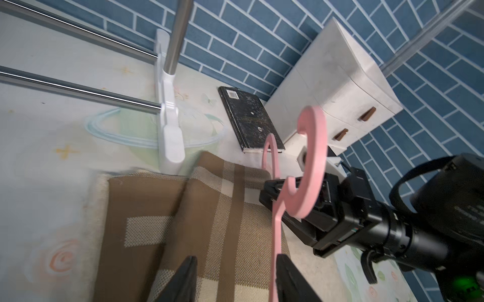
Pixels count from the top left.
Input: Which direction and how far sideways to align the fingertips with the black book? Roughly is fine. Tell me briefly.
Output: It comes to 4 cm right.
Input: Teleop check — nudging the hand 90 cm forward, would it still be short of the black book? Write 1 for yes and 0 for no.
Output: 0
